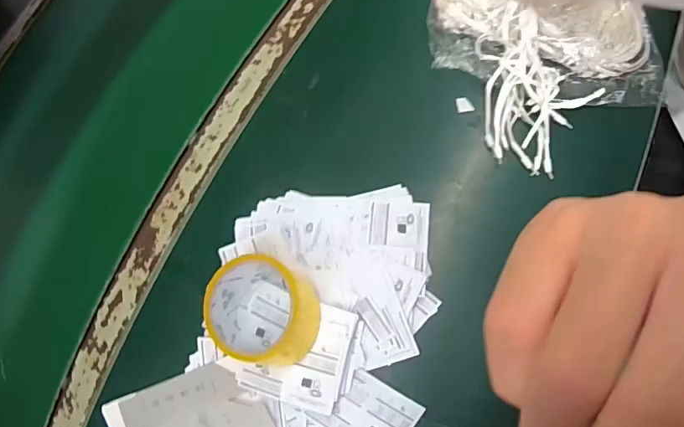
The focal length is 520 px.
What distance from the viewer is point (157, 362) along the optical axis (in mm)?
482

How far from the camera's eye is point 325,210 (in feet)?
1.64

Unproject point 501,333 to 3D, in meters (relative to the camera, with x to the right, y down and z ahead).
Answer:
(0.037, 0.030, 0.120)

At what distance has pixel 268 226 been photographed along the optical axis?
0.50m

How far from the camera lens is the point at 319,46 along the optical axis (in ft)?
1.82

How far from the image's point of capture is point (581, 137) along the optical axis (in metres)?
0.48

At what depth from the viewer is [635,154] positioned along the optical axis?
475 millimetres

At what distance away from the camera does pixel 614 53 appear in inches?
18.75

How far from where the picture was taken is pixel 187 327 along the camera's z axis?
1.596ft

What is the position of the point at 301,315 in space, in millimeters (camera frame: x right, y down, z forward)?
(-35, 84, 421)

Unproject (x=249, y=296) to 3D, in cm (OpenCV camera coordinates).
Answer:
(-8.8, 7.9, 47.6)

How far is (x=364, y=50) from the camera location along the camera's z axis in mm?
547
